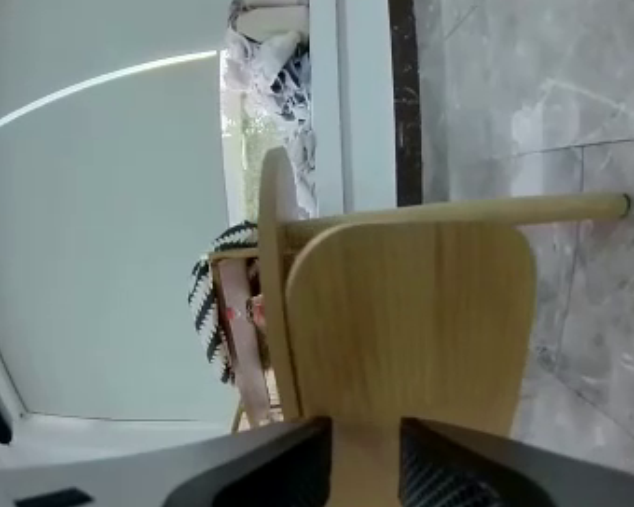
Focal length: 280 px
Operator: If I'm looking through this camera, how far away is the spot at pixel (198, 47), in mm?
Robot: 1052 mm
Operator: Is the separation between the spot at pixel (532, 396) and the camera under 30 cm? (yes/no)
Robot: no
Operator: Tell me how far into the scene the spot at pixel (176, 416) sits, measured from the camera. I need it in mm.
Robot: 1361 mm
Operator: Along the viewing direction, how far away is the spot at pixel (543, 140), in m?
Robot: 0.391 m
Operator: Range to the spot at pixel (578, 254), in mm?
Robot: 328 mm
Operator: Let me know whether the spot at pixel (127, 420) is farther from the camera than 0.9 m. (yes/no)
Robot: yes
